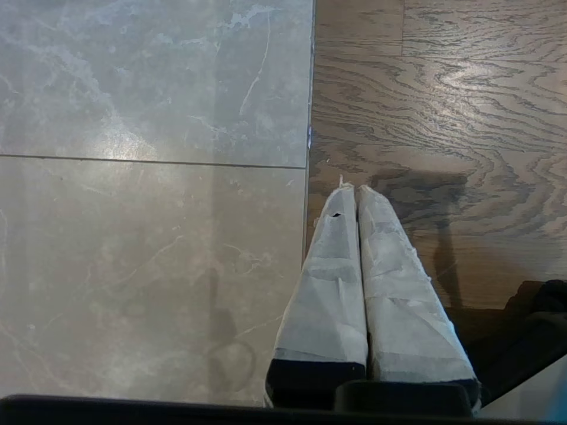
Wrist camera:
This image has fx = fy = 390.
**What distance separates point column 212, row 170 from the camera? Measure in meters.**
0.581 m

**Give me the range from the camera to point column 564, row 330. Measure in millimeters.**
357 mm

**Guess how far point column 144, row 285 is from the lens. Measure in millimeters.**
612 mm

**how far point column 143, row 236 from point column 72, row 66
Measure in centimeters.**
27.4 cm

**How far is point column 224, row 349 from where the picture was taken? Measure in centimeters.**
60.3 cm

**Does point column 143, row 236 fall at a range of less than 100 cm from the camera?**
Yes

